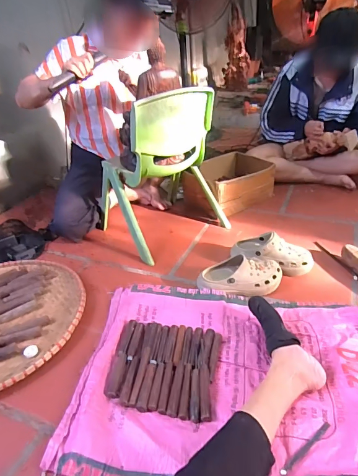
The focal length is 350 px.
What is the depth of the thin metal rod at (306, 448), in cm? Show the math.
Edges: (329, 423), (280, 475)
True size ≈ 12.4 cm
Size in the image = sqrt((329 - 280)^2 + (475 - 423)^2) = 71 px
Distance = focal length * true size / size in the image = 350 * 12.4 / 71 = 61.1 cm
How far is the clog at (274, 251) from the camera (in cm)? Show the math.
Edges: (237, 241), (312, 268)
True size ≈ 23.6 cm
Size in the image = sqrt((312 - 237)^2 + (268 - 241)^2) = 80 px
Distance = focal length * true size / size in the image = 350 * 23.6 / 80 = 103.2 cm
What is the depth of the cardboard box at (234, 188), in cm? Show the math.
Edges: (185, 203), (271, 162)
True size ≈ 39.3 cm
Size in the image = sqrt((271 - 185)^2 + (203 - 162)^2) = 95 px
Distance = focal length * true size / size in the image = 350 * 39.3 / 95 = 144.8 cm
